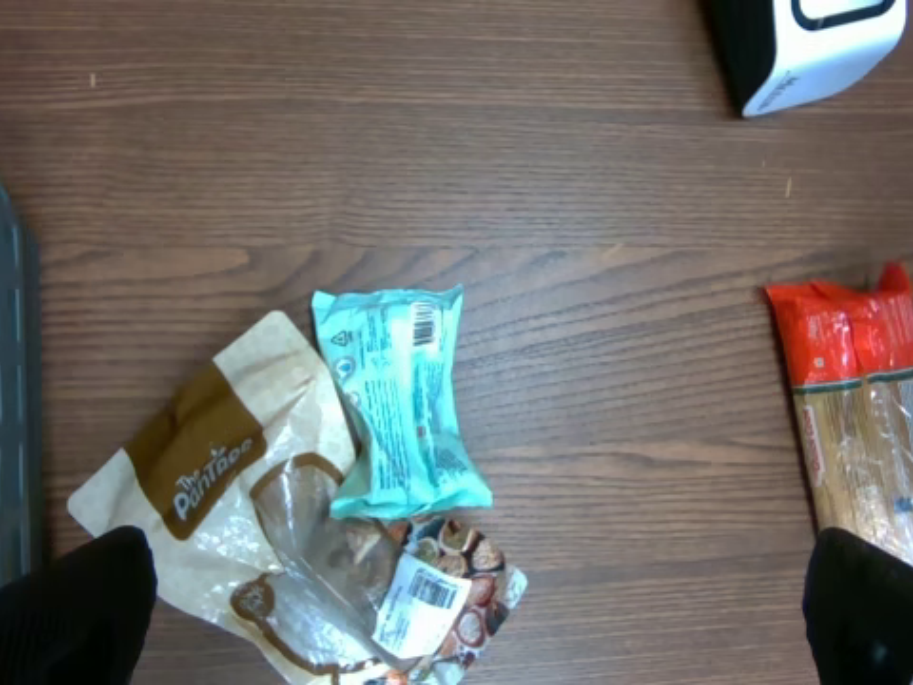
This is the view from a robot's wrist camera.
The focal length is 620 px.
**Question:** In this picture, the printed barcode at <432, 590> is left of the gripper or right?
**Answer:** Left.

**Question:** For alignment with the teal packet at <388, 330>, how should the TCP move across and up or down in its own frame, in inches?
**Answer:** Left by 1.8 inches and down by 2.7 inches.

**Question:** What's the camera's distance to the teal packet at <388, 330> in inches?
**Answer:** 13.3 inches.

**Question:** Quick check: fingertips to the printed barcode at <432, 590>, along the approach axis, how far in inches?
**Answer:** 6.0 inches.

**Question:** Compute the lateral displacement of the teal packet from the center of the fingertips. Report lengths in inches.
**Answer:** Left by 1.8 inches.

